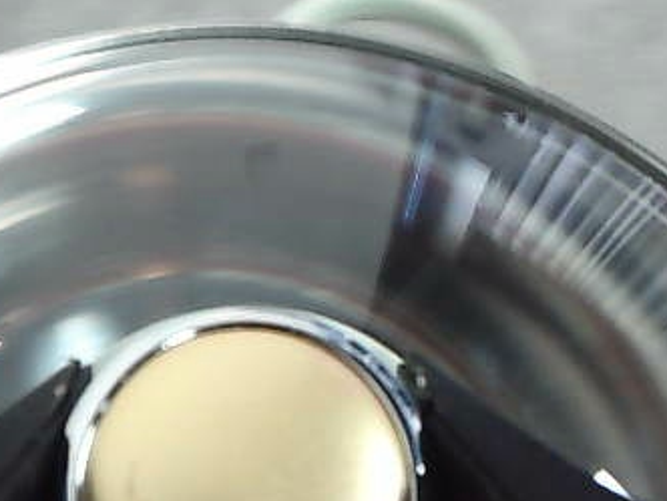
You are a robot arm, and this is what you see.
Question: Say the depth of the point at (304, 429).
A) 18 inches
B) 9 inches
C) 4 inches
Answer: C) 4 inches

Question: Work out how far the point at (320, 481) is from the camera's viewpoint. Measure in inches.
Answer: 4 inches

Question: I wonder if the point at (207, 55) is further away from the camera than the point at (541, 3).
A) No
B) Yes
Answer: A) No

Question: Say whether the point at (380, 302) sits closer to the lens than the point at (465, 405) does.
A) Yes
B) No
Answer: B) No

Question: I'd like the distance from the camera to the point at (449, 103).
A) 8 inches
B) 4 inches
C) 2 inches
D) 1 inch
Answer: A) 8 inches

Question: Give me the direct distance from the point at (541, 3) to the point at (380, 302).
A) 3 inches
B) 2 inches
C) 10 inches
D) 6 inches
Answer: C) 10 inches

